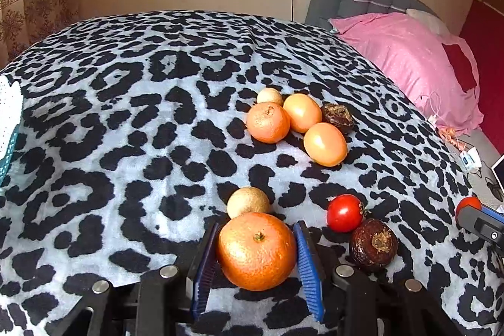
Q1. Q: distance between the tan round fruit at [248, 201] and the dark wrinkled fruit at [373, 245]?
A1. Around 9.6 cm, point to point.

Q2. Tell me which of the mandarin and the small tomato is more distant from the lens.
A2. The mandarin sits farther back.

